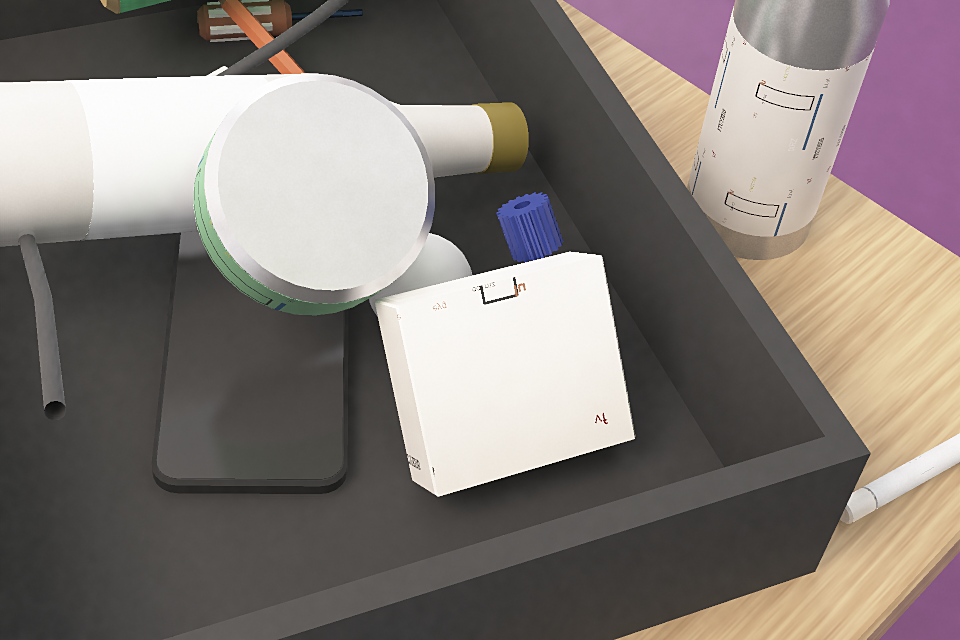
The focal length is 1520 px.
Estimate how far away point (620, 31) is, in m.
2.28
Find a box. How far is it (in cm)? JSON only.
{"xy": [505, 371], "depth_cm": 55.3}
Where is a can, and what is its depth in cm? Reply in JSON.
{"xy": [313, 194], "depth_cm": 54.1}
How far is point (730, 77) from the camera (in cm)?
61.8
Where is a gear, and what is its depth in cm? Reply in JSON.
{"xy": [530, 227], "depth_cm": 57.9}
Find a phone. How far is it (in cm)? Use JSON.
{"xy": [247, 390], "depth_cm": 58.7}
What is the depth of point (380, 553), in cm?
55.3
